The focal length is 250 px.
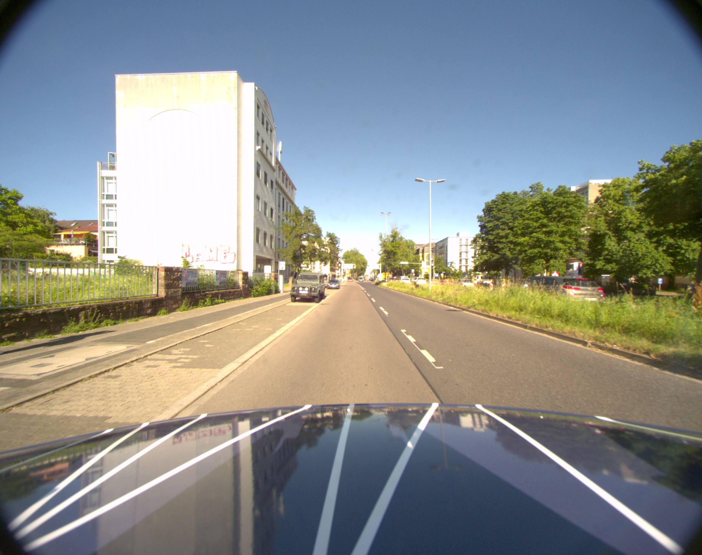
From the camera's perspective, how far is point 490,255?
41869 millimetres

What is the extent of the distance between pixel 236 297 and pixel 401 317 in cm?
1065

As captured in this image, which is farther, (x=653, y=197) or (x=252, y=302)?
(x=653, y=197)

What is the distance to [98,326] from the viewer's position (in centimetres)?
700

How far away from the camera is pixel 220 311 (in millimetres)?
11478

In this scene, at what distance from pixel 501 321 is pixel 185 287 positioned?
12.8 m

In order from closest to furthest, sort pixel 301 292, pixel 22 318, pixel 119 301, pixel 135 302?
pixel 22 318 < pixel 119 301 < pixel 135 302 < pixel 301 292

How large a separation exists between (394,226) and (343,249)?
14172 millimetres

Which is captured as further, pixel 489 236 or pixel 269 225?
pixel 489 236

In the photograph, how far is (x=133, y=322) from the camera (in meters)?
8.14

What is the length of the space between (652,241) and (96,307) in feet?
199

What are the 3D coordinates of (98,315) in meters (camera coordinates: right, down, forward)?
(-7.22, 0.99, 7.00)

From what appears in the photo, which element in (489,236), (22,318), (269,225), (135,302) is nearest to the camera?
(22,318)

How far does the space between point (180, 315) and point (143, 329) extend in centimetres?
285

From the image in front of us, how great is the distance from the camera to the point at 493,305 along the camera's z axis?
9.66 metres

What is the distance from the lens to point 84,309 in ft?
22.5

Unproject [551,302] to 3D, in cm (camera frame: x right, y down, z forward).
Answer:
(694, 79, 860)

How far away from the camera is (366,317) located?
405 inches

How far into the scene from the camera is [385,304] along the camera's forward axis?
1516 cm

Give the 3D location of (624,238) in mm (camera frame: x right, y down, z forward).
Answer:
(42682, -6463, 38699)

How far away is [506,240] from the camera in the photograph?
4014 cm

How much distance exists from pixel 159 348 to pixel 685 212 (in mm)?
26712
